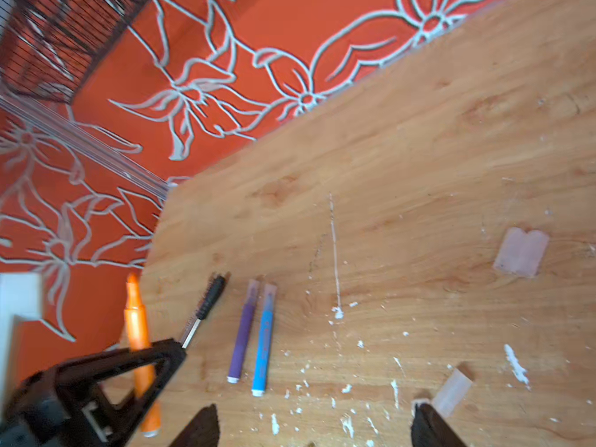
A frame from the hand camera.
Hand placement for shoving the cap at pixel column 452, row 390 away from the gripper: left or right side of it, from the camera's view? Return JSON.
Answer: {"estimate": "left"}
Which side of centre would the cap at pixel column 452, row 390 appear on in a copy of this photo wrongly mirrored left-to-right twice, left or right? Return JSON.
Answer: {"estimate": "right"}
